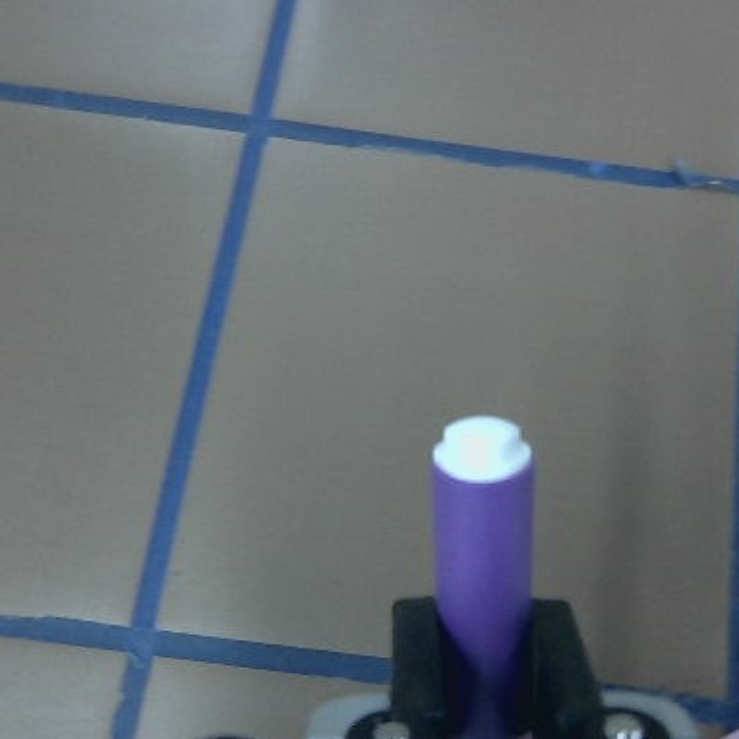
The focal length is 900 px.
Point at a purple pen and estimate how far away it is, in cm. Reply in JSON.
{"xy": [480, 461], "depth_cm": 13.6}
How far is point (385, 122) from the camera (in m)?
0.47
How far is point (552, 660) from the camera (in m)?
0.13
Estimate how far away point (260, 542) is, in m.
0.39
